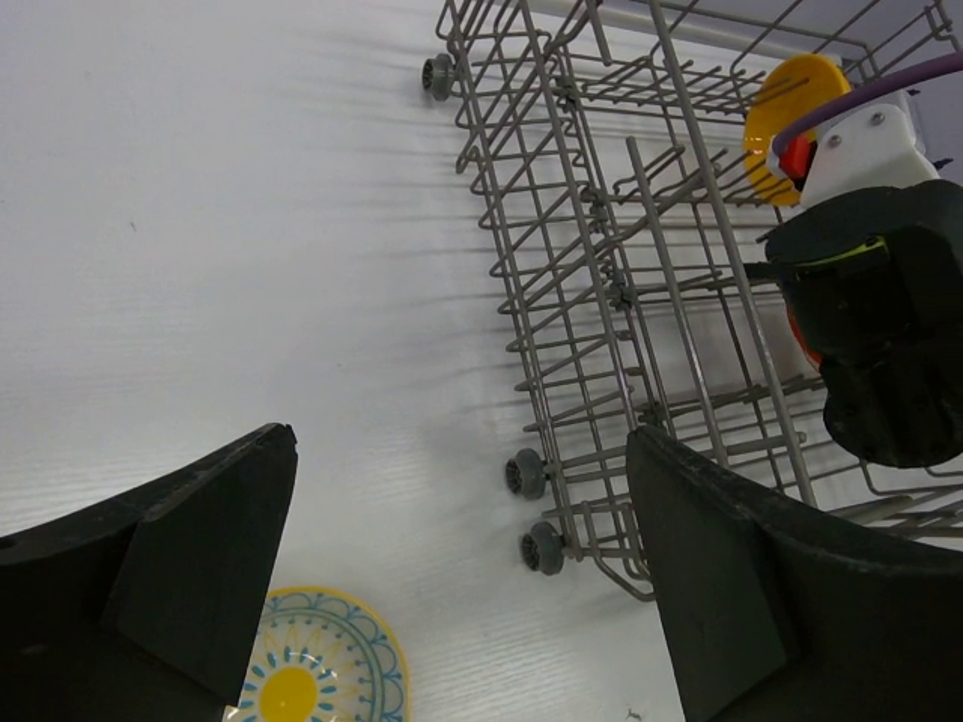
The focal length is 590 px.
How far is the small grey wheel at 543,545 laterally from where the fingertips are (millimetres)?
Something like 45 mm right.
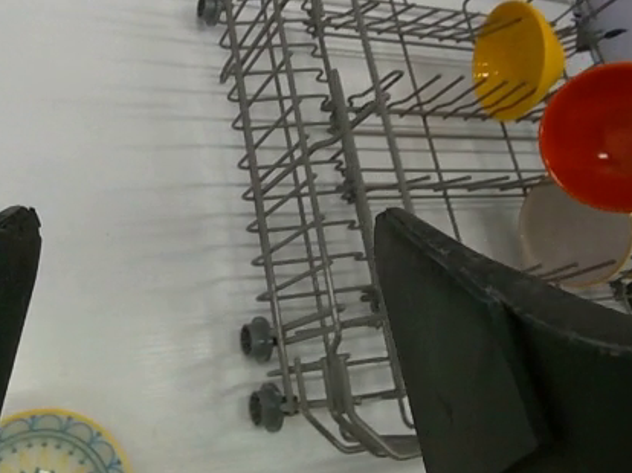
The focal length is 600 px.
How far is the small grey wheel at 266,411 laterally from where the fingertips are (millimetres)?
Something like 32 mm right.
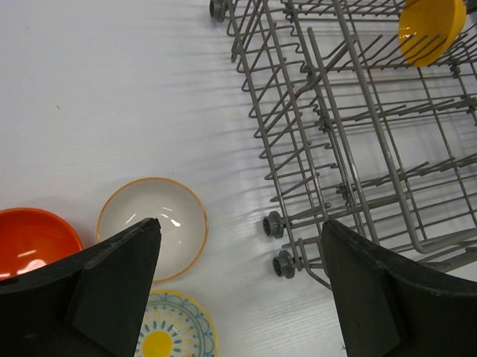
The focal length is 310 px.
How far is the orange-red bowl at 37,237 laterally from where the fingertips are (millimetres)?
Something like 214 mm left.
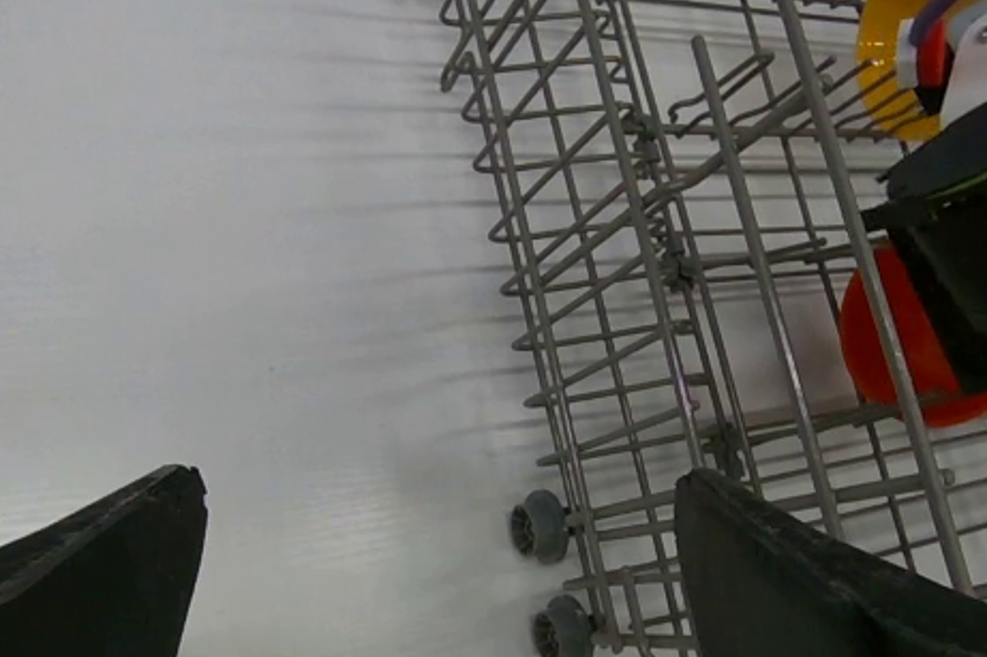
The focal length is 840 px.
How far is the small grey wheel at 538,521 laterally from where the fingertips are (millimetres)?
Something like 36 mm right.
